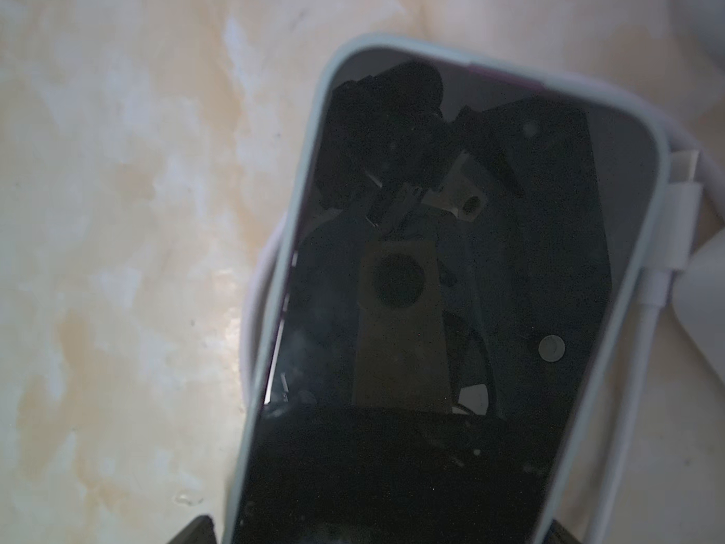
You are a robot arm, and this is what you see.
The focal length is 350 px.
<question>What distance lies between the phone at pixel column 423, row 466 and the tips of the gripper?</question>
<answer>2.5 centimetres</answer>
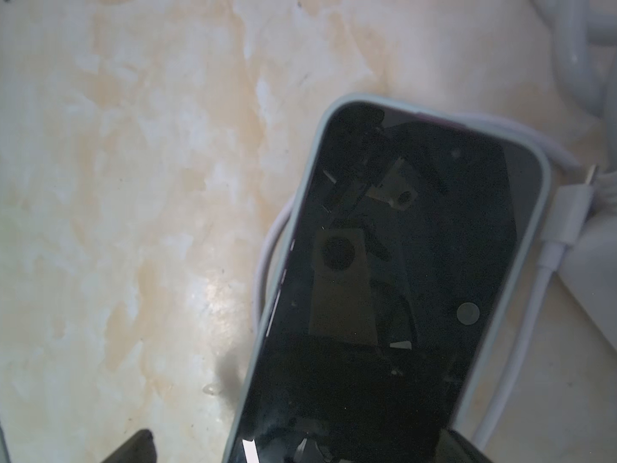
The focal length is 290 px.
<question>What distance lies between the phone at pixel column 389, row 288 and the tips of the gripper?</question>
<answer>5.4 centimetres</answer>
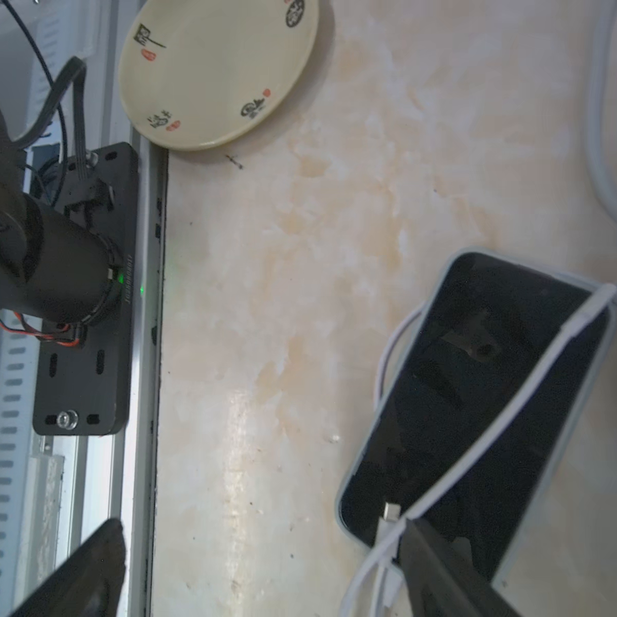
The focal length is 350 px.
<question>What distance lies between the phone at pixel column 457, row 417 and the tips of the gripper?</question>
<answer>11.7 centimetres</answer>
